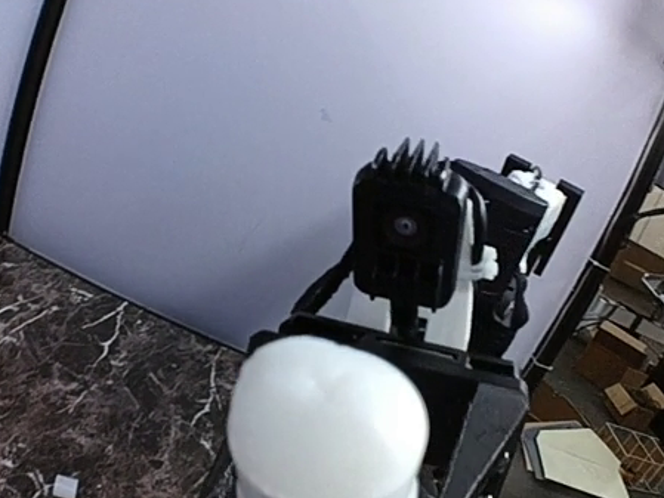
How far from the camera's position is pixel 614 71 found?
68.7 centimetres

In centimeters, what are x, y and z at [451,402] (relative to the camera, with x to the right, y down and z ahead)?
(4.4, 5.7, 17.9)

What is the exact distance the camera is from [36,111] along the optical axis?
777 millimetres

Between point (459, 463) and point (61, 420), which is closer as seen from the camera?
point (459, 463)

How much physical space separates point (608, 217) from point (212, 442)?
69.6cm

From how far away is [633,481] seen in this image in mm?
2352

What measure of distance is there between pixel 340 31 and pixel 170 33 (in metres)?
0.27

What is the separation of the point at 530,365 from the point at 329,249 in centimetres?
41.6

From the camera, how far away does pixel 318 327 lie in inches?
8.49

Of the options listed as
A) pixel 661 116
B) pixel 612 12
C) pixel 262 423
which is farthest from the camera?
pixel 661 116

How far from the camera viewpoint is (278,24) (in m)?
0.71

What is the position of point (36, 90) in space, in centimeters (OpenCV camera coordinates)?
(-52.1, -27.3, 75.8)

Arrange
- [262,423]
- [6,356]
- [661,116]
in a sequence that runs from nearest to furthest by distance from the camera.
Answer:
[262,423], [6,356], [661,116]

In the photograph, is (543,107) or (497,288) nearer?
(497,288)

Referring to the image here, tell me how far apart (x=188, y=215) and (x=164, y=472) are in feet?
1.42

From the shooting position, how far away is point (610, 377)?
3.30m

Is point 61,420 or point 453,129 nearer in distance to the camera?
point 61,420

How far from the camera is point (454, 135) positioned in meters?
0.74

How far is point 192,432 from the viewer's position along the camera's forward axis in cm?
59.6

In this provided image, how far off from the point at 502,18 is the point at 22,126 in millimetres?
825

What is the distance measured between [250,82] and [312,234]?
0.846ft

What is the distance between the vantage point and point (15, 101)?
29.39 inches

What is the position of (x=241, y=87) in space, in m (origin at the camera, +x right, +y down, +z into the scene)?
(-0.138, -0.246, 0.743)
